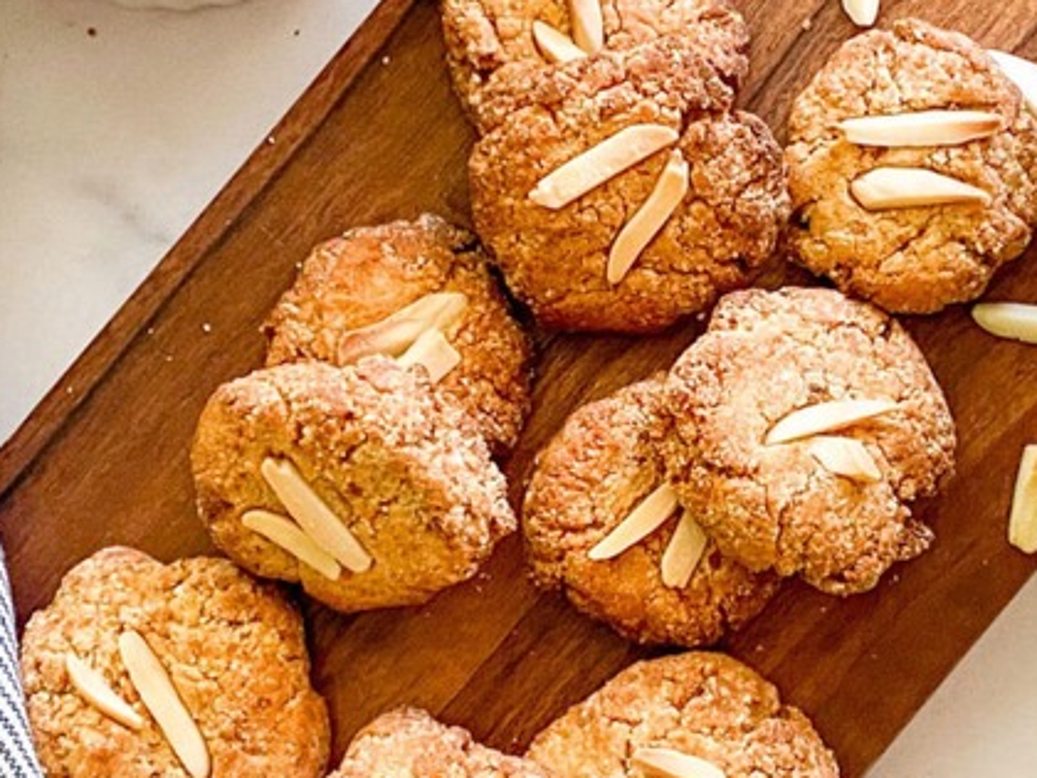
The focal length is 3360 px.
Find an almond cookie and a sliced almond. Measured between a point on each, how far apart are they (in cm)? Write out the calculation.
Almond cookie: pixel (628, 193), depth ≈ 48.9 cm
Sliced almond: pixel (919, 129), depth ≈ 48.8 cm
Offset across the image ≈ 4.3 cm
Depth offset = 48.9 - 48.8 = 0.1 cm
Straight-line distance = sqrt(offset across the image^2 + depth offset^2) = sqrt(4.3^2 + 0.1^2) = 4.3 cm
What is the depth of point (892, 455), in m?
0.48
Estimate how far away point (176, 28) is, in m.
0.54
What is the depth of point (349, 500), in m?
0.49
